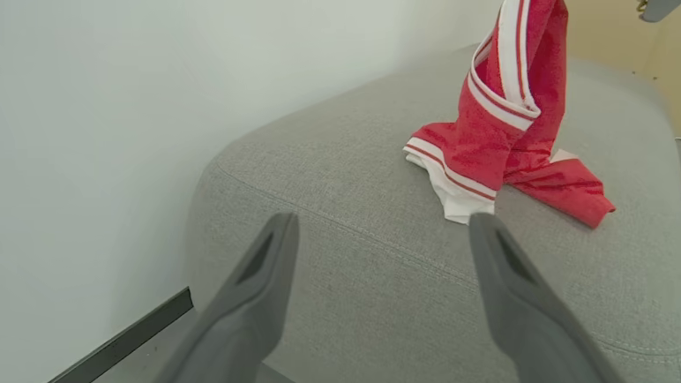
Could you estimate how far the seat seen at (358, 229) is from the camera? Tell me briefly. The seat seen at (358, 229) has a depth from the camera of 40.1 centimeters.
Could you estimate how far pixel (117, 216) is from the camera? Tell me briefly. Pixel (117, 216) has a depth from the camera of 55.4 centimeters.
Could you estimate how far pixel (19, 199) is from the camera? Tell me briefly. Pixel (19, 199) has a depth from the camera of 45.1 centimeters.
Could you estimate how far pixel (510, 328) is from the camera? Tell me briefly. Pixel (510, 328) has a depth from the camera of 8.1 centimeters.
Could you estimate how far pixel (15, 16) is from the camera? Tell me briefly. Pixel (15, 16) has a depth from the camera of 38.0 centimeters.
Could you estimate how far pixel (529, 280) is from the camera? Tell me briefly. Pixel (529, 280) has a depth from the camera of 8.0 centimeters.
